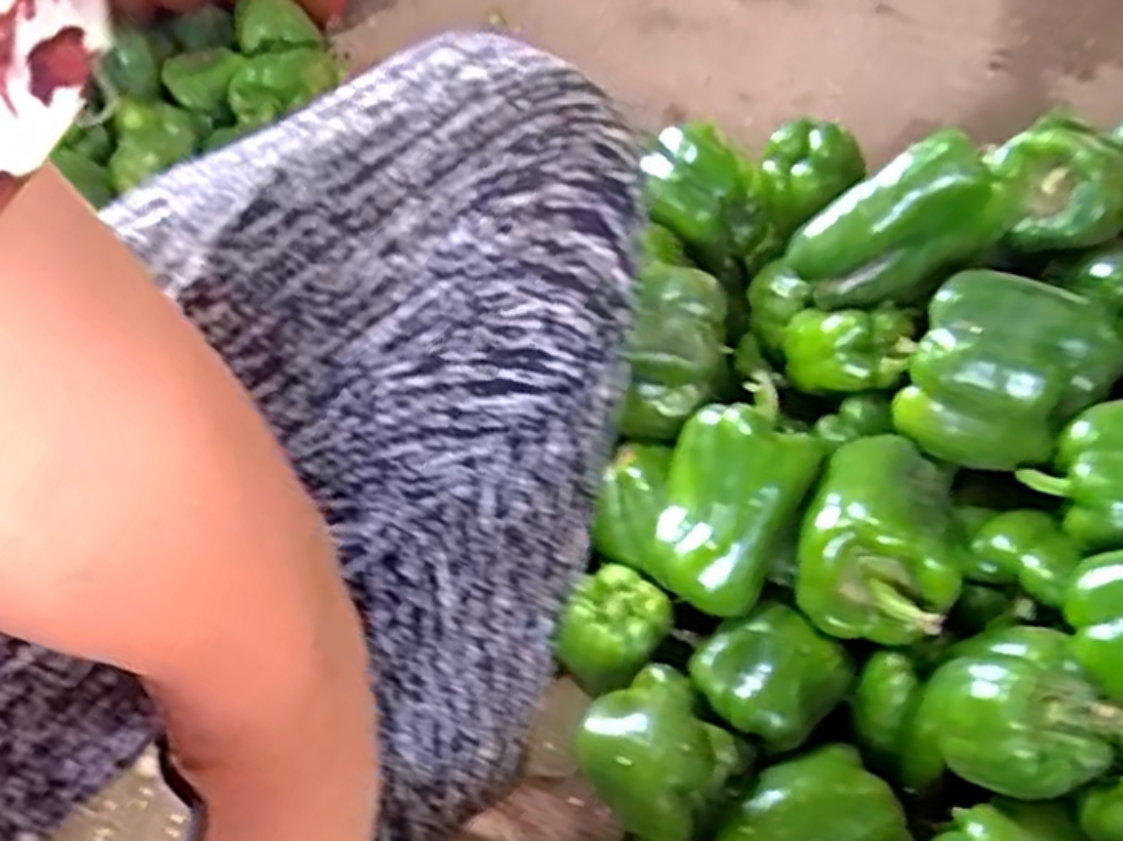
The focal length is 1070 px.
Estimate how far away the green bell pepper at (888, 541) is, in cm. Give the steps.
Opposite edges: (885, 434), (885, 647)
Real size ≈ 12.5 cm
Size in pixels = 647 - 434 = 213 px
Distance = focal length × real size / size in pixels = 1070 × 12.5 / 213 = 62.8 cm
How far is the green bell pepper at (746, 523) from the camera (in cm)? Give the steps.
Opposite edges: (767, 416), (679, 600)
Real size ≈ 12.4 cm
Size in pixels = √((767 - 679)² + (600 - 416)²) = 204 px
Distance = focal length × real size / size in pixels = 1070 × 12.4 / 204 = 65.0 cm
